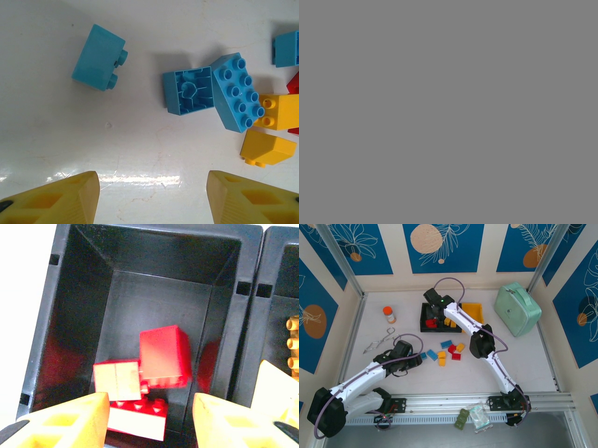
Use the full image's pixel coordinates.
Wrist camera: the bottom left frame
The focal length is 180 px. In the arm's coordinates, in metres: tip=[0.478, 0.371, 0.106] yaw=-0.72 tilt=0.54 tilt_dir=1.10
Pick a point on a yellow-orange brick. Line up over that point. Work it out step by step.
Yellow-orange brick: at (293, 340)
Where the gripper would land: (159, 385)
Gap right in the image ≈ 0.106 m
Gap up in the image ≈ 0.033 m
Image right, in the arm's axes = (cos(yaw), sin(yaw)) = (cos(-0.72), sin(-0.72)) = (0.752, -0.659)
Image up, in the arm's axes = (-sin(yaw), cos(yaw)) = (0.659, 0.752)
Move = gap right × image right + gap up × image up = 0.106 × (0.752, -0.659) + 0.033 × (0.659, 0.752) = (0.101, -0.045) m
Target = tip + move = (0.478, 0.371) + (0.101, -0.045) = (0.579, 0.326) m
Length of the move = √(0.101² + (-0.045)²) = 0.111 m
Lined up before the move (within 0.02 m)? 0.111 ≥ 0.02, so no
